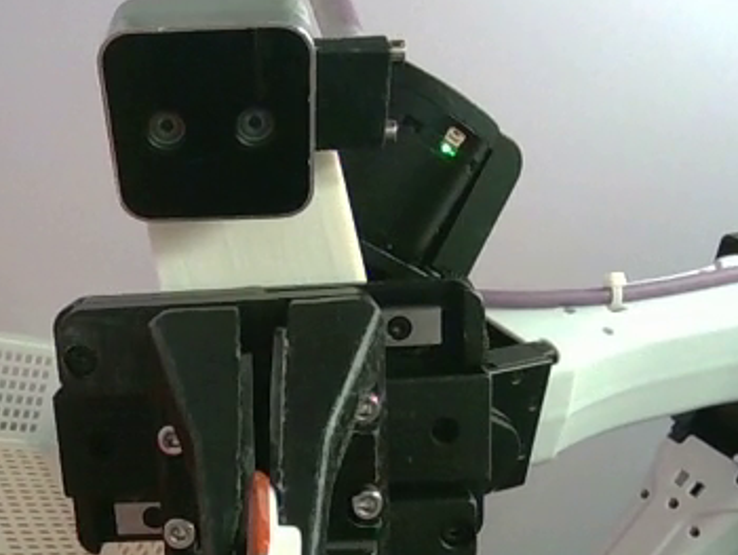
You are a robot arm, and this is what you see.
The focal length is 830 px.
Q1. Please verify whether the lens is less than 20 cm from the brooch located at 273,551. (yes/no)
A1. Yes

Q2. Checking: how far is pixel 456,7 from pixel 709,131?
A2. 23.0 cm

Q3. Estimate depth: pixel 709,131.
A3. 72.6 cm

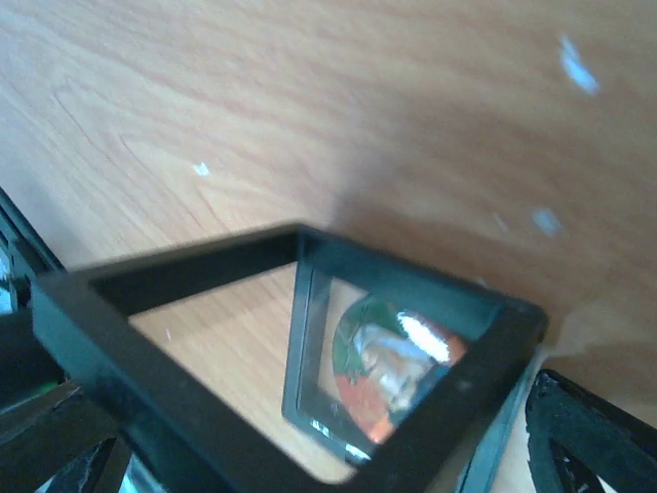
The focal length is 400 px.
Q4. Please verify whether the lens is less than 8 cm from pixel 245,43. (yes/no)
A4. No

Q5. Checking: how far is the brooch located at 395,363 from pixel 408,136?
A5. 6.4 cm

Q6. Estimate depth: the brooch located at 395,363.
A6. 11.6 cm

